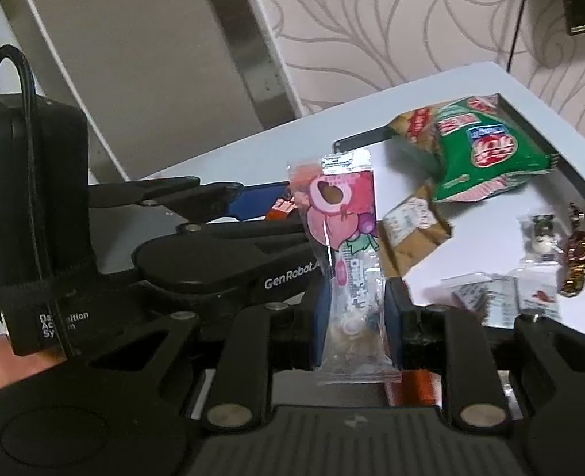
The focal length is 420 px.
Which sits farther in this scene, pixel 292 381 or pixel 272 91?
pixel 272 91

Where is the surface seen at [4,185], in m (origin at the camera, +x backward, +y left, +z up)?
(-0.100, 0.082, 0.012)

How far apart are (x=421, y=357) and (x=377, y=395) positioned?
16.2cm

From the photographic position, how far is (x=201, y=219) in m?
0.228

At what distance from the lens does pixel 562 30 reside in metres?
0.551

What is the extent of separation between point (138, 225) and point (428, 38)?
58.5cm

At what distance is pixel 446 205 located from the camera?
1.078ft

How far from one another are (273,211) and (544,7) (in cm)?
60.8

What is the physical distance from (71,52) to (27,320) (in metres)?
0.609

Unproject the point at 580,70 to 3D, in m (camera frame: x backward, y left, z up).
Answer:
(-0.595, -0.509, 0.291)

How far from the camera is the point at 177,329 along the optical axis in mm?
87

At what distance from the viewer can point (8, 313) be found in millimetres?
112

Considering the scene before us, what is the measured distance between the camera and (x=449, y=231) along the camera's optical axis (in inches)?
10.60

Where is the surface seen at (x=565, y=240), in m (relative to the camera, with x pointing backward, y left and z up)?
(-0.253, -0.186, -0.006)

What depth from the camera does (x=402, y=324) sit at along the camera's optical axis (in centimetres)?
10.2

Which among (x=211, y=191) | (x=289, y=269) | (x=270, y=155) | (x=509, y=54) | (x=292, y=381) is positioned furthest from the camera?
(x=509, y=54)

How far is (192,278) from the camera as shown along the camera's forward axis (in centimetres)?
13.8

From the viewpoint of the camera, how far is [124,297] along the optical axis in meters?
0.134

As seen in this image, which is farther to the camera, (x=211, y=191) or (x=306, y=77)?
(x=306, y=77)

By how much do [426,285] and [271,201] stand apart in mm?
123

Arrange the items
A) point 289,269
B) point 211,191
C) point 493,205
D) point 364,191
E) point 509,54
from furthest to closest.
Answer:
point 509,54
point 493,205
point 211,191
point 289,269
point 364,191

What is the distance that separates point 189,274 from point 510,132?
25.9 centimetres

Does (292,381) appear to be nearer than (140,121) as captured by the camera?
Yes
